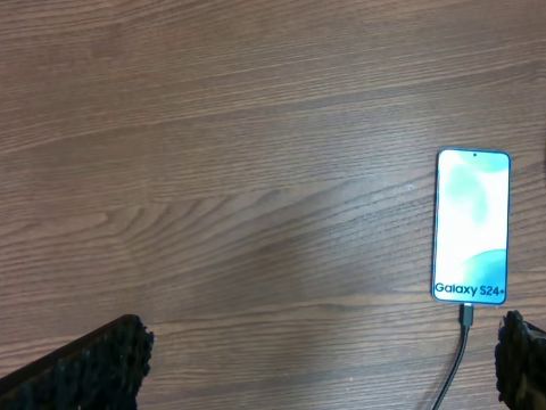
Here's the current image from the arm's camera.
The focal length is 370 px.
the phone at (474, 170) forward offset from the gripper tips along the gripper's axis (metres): 0.293
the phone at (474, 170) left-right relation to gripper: right
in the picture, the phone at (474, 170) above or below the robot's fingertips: above
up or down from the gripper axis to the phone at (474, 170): down
